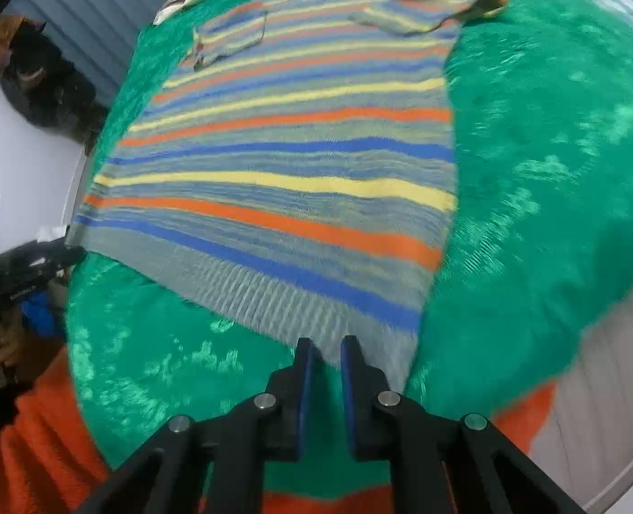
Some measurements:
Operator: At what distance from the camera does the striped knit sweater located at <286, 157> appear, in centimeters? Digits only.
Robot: 16.5
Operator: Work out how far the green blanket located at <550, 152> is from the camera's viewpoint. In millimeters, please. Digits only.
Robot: 108
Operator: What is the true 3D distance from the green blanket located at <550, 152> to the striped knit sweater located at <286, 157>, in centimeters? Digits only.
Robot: 16.1
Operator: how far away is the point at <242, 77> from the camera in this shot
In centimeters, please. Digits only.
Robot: 23.7
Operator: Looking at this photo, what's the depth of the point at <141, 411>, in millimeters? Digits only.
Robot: 134
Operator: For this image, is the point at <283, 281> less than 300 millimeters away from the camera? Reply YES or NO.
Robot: YES.
